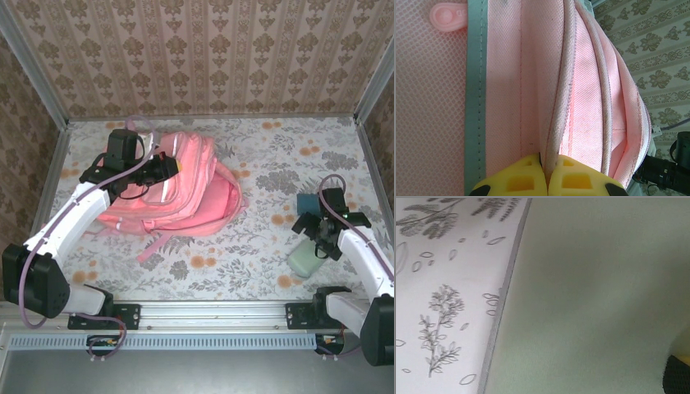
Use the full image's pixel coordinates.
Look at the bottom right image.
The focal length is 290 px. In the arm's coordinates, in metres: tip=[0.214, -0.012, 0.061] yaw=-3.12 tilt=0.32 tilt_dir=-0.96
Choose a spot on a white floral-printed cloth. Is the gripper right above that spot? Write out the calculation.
White floral-printed cloth: pixel (397, 309)
Going straight down, the gripper lands at: (537, 332)
Error right in the picture ≈ -0.080 m
Error up in the picture ≈ 0.002 m
Picture right, in the arm's axes = (cos(yaw), sin(yaw)) = (cos(-3.12), sin(-3.12)) = (-1.000, -0.022)
Picture up, in the arm's axes = (-sin(yaw), cos(yaw)) = (0.022, -1.000)
Move = error right × picture right + error up × picture up = -0.080 × (-1.000, -0.022) + 0.002 × (0.022, -1.000) = (0.080, 0.000) m
Target = tip + move = (0.214, -0.012) + (0.080, 0.000) = (0.294, -0.012) m
Length of the move = √(0.080² + 0.000²) = 0.080 m
Lined up (within 0.02 m)? 0.080 ≥ 0.02, so no
